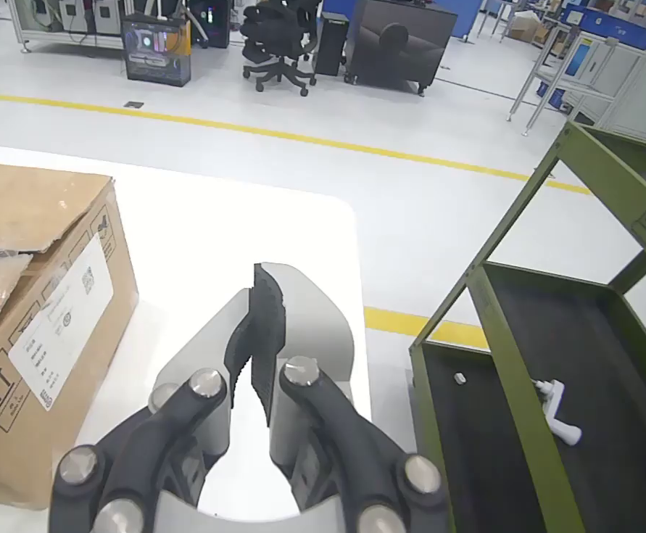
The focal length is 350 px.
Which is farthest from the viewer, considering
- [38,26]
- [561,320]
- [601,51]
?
[601,51]

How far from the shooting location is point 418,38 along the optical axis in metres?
3.215

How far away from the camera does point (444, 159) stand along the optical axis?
8.420ft

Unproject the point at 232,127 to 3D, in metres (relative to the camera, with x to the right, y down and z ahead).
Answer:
(-0.597, -0.904, 2.255)

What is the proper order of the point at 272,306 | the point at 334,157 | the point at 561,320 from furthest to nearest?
the point at 334,157 > the point at 561,320 > the point at 272,306

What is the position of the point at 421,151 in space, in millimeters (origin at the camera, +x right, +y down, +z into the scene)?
(664, -792, 2581)

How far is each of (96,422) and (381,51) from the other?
3716 mm

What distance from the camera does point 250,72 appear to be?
3.027 meters

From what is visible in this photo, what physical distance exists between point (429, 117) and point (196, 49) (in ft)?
7.698

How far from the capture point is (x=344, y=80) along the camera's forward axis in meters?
3.477

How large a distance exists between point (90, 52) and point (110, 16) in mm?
414

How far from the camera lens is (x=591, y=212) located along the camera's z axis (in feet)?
7.977

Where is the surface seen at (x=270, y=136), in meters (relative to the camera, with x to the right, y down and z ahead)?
(-0.346, -0.835, 2.269)

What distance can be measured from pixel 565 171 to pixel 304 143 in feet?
6.638

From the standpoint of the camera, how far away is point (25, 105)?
1949 mm

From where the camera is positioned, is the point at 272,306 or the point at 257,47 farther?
the point at 257,47

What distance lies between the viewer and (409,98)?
11.238 ft

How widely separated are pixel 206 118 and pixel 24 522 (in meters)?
2.462

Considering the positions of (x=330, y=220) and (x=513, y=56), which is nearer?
(x=330, y=220)

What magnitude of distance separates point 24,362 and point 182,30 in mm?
3006

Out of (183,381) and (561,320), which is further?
(561,320)

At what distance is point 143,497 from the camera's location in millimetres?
53

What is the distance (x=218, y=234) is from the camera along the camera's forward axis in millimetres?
506
